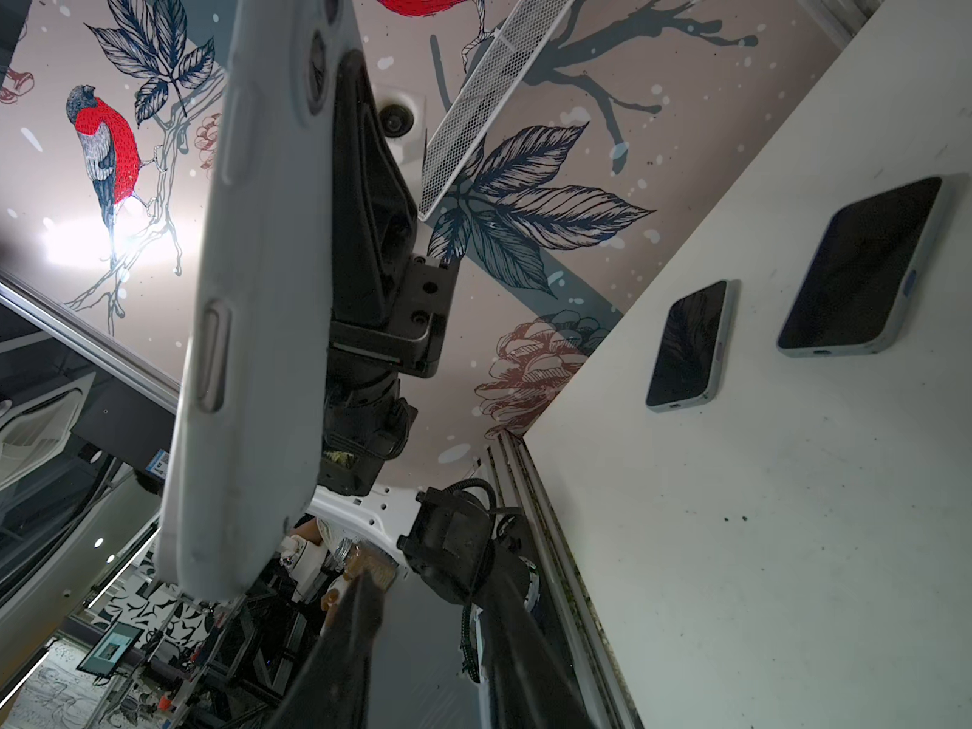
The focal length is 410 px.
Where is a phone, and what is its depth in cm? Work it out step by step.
Position in the image: (845, 317)
Edges: (829, 355), (905, 185)
Apparent size = √((905 − 829)² + (355 − 185)²) = 186 px
Physical size ≈ 15.4 cm
Distance = focal length × physical size ÷ apparent size = 410 × 15.4 ÷ 186 = 33.9 cm
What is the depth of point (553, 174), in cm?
62.9
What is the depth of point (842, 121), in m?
0.447
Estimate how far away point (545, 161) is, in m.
0.624
